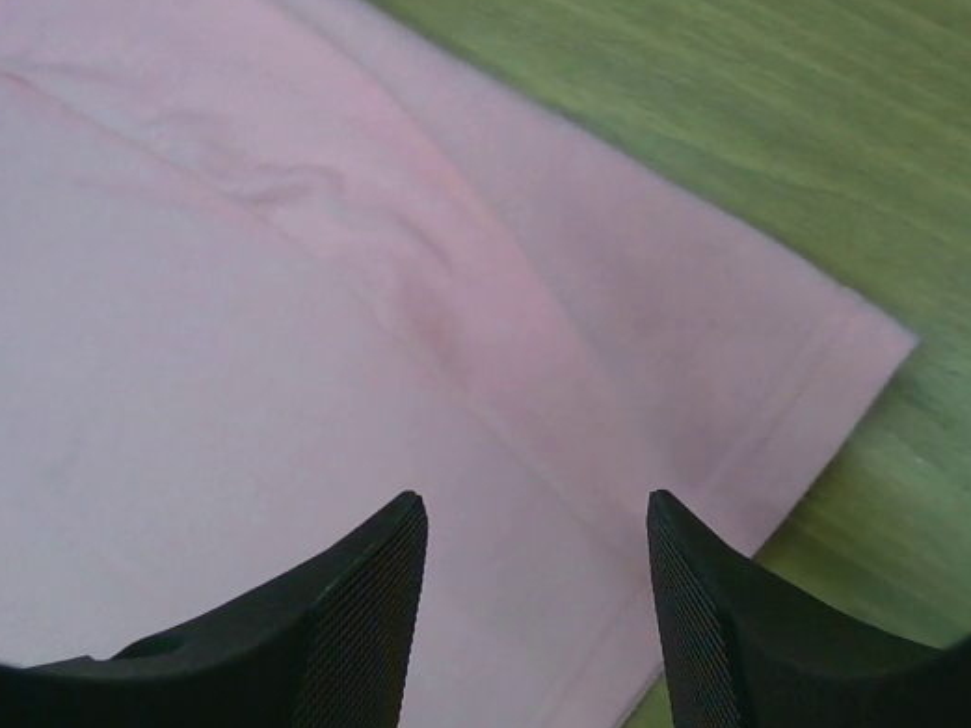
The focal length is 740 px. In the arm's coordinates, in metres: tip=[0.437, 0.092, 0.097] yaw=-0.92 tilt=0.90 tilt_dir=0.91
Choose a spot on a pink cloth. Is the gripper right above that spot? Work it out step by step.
Pink cloth: pixel (292, 272)
Going straight down, the gripper lands at: (620, 472)
Gap right in the image ≈ -0.114 m
Gap up in the image ≈ 0.067 m
Image right, in the arm's axes = (cos(yaw), sin(yaw)) = (cos(-0.92), sin(-0.92)) = (0.606, -0.796)
Image up, in the arm's axes = (-sin(yaw), cos(yaw)) = (0.796, 0.606)
Move = gap right · image right + gap up · image up = -0.114 · (0.606, -0.796) + 0.067 · (0.796, 0.606) = (-0.016, 0.131) m
New position = tip + move = (0.437, 0.092) + (-0.016, 0.131) = (0.421, 0.223) m
Distance to move = √((-0.016)² + 0.131²) = 0.132 m
Lined up (within 0.02 m)? 0.132 ≥ 0.02, so no
